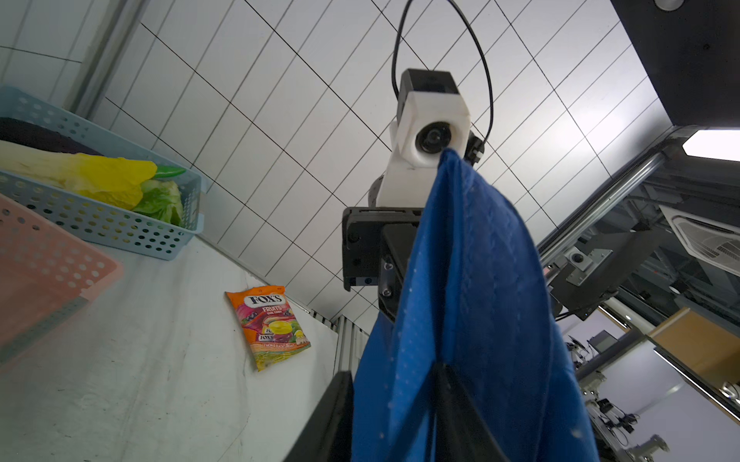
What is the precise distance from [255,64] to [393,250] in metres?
0.551

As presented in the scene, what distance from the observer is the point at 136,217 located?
1.321 ft

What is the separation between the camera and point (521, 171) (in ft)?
2.040

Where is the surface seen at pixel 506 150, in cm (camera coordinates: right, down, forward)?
(28.6, -17.7, 60.2)

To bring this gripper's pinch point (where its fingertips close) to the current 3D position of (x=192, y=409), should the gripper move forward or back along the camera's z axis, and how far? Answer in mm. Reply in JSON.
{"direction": "forward", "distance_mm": 265}

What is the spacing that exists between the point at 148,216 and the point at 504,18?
2.383ft

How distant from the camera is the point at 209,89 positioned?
0.535 meters

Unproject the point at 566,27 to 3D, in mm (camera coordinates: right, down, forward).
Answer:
(368, -388, 523)

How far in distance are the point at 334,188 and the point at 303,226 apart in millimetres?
123

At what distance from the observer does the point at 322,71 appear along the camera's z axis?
20.97 inches

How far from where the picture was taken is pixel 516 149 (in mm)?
603

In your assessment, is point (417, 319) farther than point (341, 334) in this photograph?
No

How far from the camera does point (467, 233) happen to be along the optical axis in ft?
0.298

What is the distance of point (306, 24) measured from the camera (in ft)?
1.653

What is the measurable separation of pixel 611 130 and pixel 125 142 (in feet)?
3.343

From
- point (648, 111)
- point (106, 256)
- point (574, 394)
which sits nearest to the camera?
point (574, 394)

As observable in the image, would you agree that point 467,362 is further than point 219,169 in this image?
No

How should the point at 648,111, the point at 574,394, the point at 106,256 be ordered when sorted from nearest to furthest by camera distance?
the point at 574,394 → the point at 106,256 → the point at 648,111

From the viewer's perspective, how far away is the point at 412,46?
523 mm

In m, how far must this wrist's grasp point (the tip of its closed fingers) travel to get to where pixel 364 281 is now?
0.119

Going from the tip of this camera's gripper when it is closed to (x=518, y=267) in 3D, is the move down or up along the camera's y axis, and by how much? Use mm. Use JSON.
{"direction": "up", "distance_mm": 39}

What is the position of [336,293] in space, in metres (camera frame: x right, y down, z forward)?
(-0.129, 0.159, 0.723)

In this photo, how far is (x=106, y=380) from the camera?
31.9 centimetres

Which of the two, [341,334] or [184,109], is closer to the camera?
[184,109]

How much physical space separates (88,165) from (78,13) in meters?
0.275

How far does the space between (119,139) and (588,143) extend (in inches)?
38.51

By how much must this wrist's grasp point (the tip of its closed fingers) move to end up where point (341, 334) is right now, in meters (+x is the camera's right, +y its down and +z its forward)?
(-0.110, 0.205, 0.598)
